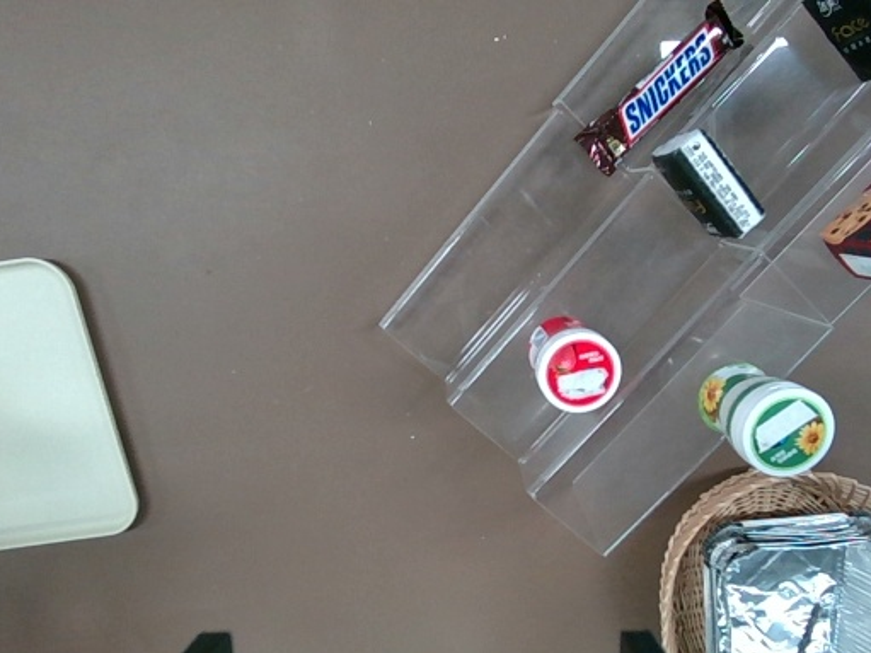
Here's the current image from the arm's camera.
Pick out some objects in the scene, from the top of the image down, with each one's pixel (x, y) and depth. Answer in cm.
1. Snickers candy bar: [614, 132]; 47.0 cm
2. Snickers candy bar: [708, 184]; 40.9 cm
3. white red-lidded container: [576, 369]; 39.3 cm
4. white green-labeled container: [783, 428]; 38.1 cm

